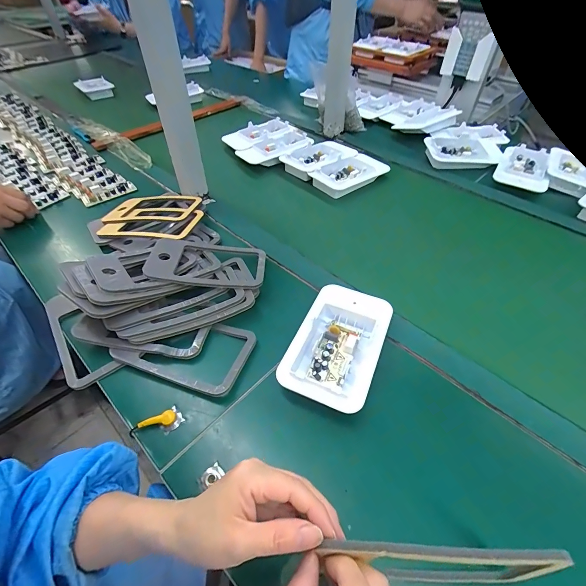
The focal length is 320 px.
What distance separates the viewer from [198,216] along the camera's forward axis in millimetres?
588

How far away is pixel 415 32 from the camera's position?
1.451 meters

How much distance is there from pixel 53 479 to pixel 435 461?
18.23 inches

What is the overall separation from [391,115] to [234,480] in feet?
3.475

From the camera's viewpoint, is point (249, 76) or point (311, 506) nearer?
point (311, 506)

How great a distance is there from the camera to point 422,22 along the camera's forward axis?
1340mm

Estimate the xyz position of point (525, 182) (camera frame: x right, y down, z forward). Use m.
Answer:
(0.507, -0.240, 0.696)

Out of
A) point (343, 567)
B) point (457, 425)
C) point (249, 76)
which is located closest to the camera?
point (343, 567)

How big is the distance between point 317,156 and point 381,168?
0.157 meters

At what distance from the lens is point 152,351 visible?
0.406 m

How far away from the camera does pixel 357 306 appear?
17.35 inches

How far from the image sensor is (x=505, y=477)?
1.391ft

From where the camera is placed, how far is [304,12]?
1.512m

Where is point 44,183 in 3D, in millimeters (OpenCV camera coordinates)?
(-551, -244, 709)

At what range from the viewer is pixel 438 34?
141.3 centimetres

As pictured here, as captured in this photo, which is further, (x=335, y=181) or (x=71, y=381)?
(x=335, y=181)

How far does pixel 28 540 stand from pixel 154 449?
0.114 m

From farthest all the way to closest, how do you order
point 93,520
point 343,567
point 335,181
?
point 335,181
point 93,520
point 343,567

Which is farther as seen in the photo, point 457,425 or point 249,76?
point 249,76

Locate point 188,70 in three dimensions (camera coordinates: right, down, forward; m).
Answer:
(-0.455, -0.975, 1.397)

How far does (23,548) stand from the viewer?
0.804ft

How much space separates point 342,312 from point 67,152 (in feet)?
2.747

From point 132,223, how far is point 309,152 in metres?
0.440
